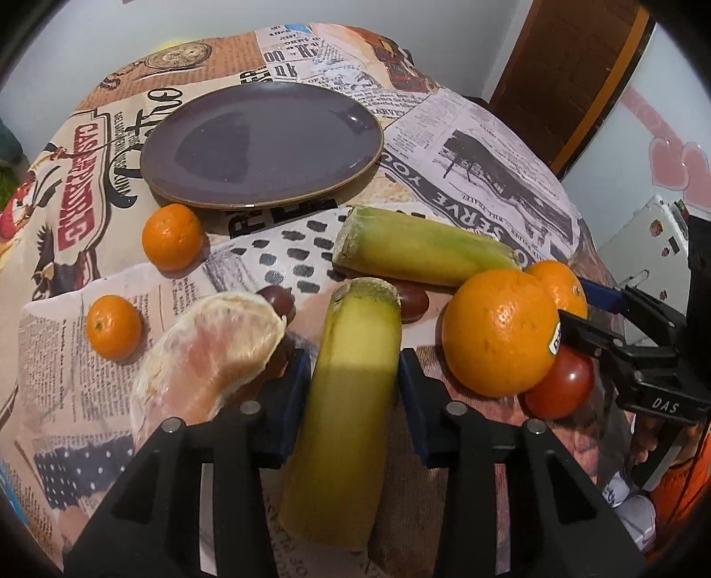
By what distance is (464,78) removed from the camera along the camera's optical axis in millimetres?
1440

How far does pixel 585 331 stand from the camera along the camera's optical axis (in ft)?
0.364

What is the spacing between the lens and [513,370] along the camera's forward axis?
10.1cm

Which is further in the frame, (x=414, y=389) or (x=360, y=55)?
(x=360, y=55)

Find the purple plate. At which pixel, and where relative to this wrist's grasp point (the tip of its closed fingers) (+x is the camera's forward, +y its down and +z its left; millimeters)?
(262, 142), offset (52, -146, 73)

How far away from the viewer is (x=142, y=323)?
4.46 inches

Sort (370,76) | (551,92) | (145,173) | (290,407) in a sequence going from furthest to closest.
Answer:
(551,92) → (370,76) → (145,173) → (290,407)

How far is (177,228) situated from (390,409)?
0.131 m

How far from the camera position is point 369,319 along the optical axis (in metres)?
0.104

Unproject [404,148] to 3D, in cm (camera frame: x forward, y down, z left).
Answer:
(22.0, -12.3, -4.3)

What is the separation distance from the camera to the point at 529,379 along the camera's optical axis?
10.2 cm

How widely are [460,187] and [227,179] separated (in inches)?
7.26

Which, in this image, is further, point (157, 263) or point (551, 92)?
point (551, 92)

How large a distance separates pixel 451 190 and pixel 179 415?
0.238 m

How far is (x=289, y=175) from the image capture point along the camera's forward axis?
168 mm

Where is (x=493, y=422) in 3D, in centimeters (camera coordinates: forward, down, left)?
(6.7, 4.1, -4.1)

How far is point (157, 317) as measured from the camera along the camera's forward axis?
0.117 meters
